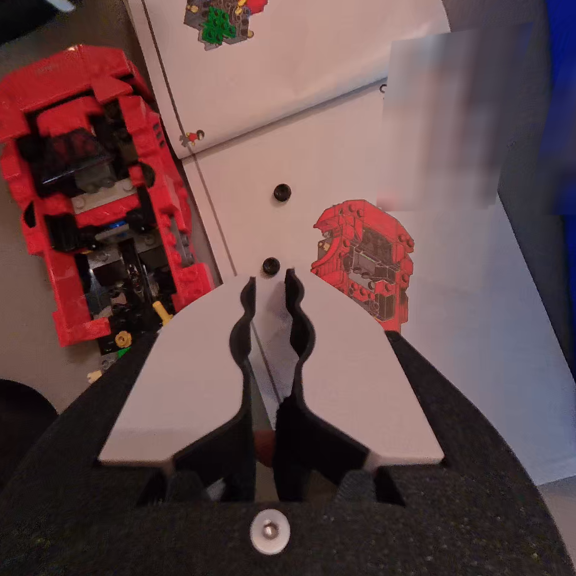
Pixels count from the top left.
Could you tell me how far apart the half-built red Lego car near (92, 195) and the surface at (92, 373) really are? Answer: Looks like 8.2 cm.
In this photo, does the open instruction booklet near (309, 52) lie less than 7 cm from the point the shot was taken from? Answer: nope
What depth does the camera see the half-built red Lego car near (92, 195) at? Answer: The depth is 14.9 cm.
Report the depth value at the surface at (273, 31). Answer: Roughly 15.6 cm.
